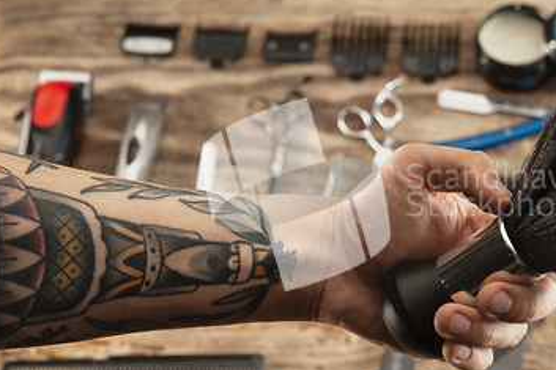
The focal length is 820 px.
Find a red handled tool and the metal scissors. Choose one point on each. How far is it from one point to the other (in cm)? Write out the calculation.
Red handled tool: at (55, 115), depth ≈ 61.0 cm
Metal scissors: at (279, 126), depth ≈ 61.5 cm
Difference across the image ≈ 16.5 cm
Depth difference = 61.5 − 61.0 = 0.5 cm
Straight-line distance = √(difference across the image² + depth difference²) = √(16.5² + 0.5²) = 16.5 cm
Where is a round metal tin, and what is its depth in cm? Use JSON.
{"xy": [517, 66], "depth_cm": 62.1}
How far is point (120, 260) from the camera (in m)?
0.453
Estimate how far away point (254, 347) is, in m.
0.561
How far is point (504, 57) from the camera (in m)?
0.637
